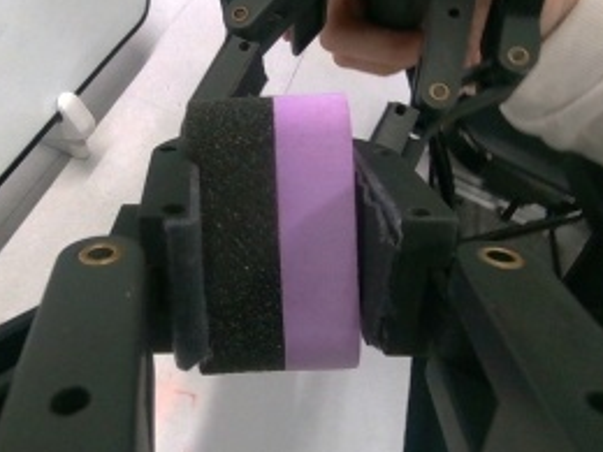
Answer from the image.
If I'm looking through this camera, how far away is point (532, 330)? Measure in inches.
2.7 inches.
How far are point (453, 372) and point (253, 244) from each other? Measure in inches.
1.7 inches.
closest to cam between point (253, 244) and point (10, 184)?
Point (253, 244).
